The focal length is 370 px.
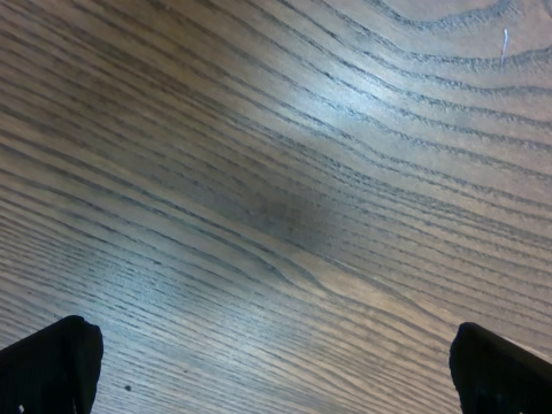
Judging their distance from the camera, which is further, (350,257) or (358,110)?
(350,257)

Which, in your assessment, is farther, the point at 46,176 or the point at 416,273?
the point at 416,273

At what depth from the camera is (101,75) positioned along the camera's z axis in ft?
0.446

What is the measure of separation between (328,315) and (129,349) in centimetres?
9.6

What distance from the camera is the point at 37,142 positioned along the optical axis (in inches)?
5.60

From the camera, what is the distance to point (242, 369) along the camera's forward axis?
0.604 ft

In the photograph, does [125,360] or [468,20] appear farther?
[125,360]

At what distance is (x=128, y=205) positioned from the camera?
15.3 cm

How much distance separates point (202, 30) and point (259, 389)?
0.167m

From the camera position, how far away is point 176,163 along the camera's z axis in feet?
0.487

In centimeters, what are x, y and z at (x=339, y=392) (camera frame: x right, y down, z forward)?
(3.3, 9.7, 19.3)

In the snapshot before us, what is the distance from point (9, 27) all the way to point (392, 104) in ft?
0.467

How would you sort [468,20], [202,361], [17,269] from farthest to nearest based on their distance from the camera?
[202,361] → [17,269] → [468,20]

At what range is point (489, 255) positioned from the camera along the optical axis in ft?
0.566

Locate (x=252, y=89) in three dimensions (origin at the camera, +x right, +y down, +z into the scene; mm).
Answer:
(-9, -45, 141)

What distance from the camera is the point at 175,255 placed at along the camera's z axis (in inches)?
6.36

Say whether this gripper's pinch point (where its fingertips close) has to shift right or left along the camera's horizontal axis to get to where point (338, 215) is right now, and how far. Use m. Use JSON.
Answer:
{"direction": "right", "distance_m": 0.029}

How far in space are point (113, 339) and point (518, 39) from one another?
213mm

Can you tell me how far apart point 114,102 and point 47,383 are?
9.9cm

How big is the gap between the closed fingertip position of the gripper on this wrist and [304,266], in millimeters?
74

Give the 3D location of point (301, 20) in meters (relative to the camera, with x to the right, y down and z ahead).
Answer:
(0.009, -0.068, 0.135)

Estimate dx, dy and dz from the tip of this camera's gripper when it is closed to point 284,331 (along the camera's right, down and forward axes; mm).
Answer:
(6, 26, 83)

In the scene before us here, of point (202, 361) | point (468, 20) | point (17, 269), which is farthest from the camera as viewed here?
point (202, 361)

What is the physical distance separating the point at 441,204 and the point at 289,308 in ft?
0.270

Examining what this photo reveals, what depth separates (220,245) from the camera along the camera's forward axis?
0.530 ft

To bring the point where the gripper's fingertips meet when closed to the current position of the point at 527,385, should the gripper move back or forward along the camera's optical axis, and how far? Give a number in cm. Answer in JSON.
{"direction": "back", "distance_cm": 2.6}

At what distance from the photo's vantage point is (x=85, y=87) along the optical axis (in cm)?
13.7
